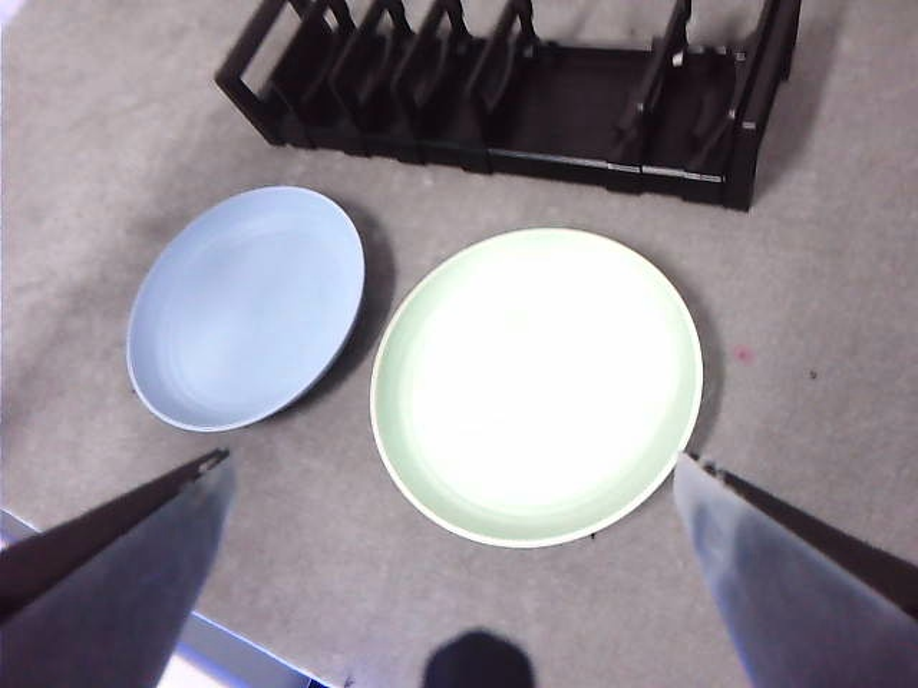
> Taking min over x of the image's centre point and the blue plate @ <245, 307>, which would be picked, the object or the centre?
The object
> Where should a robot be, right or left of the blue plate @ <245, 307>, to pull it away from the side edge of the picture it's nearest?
Right
